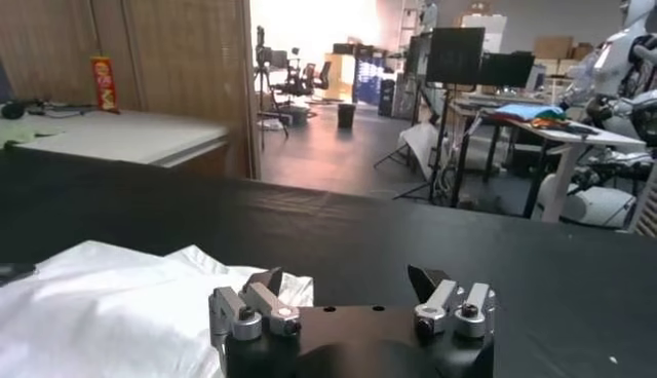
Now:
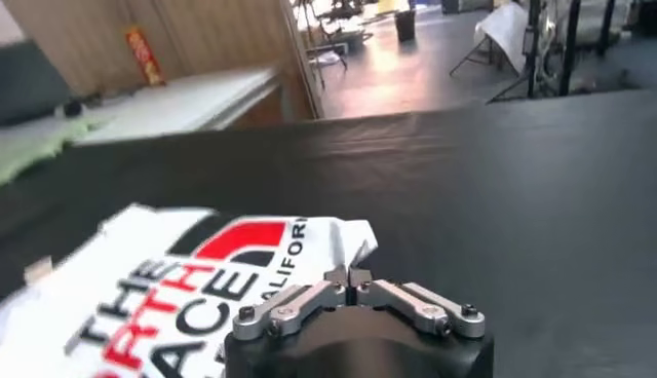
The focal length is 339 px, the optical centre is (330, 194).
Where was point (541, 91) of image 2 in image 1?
[438, 198]
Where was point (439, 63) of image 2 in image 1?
[367, 154]
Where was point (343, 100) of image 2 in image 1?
[279, 165]
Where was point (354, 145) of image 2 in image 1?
[281, 205]
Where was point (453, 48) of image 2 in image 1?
[380, 145]
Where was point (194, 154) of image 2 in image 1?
[150, 184]
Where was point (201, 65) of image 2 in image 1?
[158, 105]
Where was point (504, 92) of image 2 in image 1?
[412, 192]
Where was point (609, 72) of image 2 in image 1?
[488, 195]
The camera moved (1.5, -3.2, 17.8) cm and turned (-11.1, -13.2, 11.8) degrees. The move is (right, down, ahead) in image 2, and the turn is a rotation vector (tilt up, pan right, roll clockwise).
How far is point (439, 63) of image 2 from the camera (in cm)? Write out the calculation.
Same point in image 1: (367, 154)
Lens distortion: small
Corrected for the turn = (367, 154) rotated by (11.1, 13.2, -11.8) degrees = (436, 65)
Disparity in x = 436 − 439 = -3 px, too small to triangulate
Depth by eye ≈ 338.7 cm
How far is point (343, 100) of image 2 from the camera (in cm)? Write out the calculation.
Same point in image 1: (279, 165)
Lens distortion: small
Corrected for the turn = (279, 165) rotated by (11.1, 13.2, -11.8) degrees = (345, 101)
Disparity in x = 345 − 343 = 2 px, too small to triangulate
Depth by eye ≈ 323.0 cm
